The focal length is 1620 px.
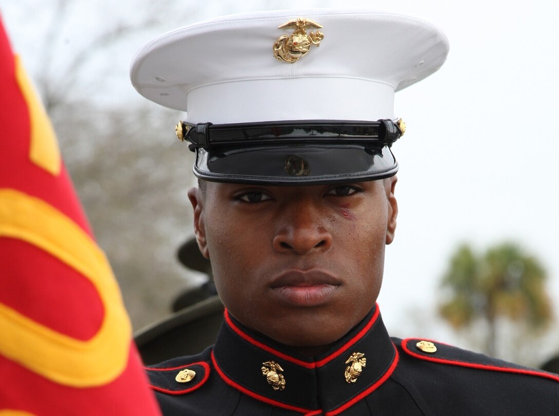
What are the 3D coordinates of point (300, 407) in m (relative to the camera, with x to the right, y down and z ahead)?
(0.06, 0.54, 4.37)

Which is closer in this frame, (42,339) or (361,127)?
(42,339)

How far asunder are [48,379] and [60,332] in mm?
66

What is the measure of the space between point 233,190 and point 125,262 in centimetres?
2473

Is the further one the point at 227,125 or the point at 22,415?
the point at 227,125

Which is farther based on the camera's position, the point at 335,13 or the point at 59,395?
the point at 335,13

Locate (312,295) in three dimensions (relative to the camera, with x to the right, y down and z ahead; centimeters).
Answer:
(8, 21, 392)

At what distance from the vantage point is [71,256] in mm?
2176

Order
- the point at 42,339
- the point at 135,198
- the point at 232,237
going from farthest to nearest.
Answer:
the point at 135,198, the point at 232,237, the point at 42,339

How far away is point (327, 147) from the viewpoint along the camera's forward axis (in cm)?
410

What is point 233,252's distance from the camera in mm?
4148

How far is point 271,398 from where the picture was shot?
4.45m

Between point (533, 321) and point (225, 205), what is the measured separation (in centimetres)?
2920

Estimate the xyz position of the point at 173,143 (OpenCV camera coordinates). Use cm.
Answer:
(-193, -117, 2953)

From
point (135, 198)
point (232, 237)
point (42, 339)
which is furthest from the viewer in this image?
point (135, 198)

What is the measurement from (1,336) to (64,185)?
223mm

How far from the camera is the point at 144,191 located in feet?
98.1

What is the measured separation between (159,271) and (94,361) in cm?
2658

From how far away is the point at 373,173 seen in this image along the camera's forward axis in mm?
4109

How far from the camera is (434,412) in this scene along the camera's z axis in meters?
4.46

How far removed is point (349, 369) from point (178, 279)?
24.7 m

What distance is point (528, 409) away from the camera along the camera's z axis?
15.1 feet

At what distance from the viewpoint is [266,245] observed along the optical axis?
4.01m
